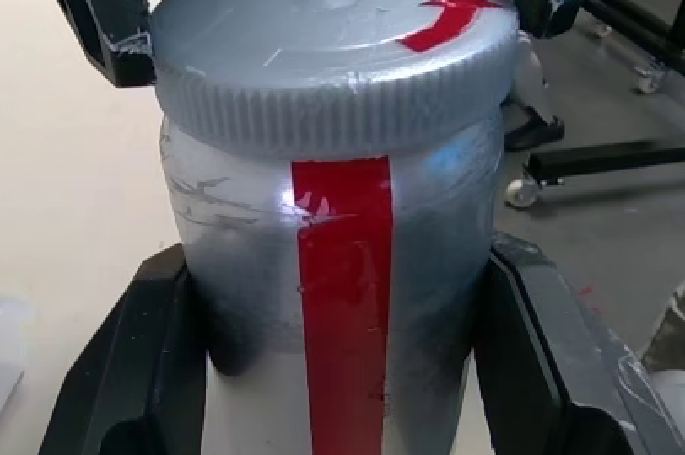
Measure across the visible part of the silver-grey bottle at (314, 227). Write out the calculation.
Actual size ~ 4.5 cm
Opposite edges: (175, 214), (487, 245)
Size in the image = sqrt((487 - 175)**2 + (245 - 214)**2) = 314 px
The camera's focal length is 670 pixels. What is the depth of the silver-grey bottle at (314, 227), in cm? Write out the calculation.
Distance = focal length * actual size / size in the image = 670 * 4.5 / 314 = 9.6 cm
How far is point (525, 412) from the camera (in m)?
0.088
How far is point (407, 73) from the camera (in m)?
0.073
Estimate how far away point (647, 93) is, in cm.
180.9
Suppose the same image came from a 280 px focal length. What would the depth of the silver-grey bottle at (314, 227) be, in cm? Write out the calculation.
Distance = focal length * actual size / size in the image = 280 * 4.5 / 314 = 4.0 cm
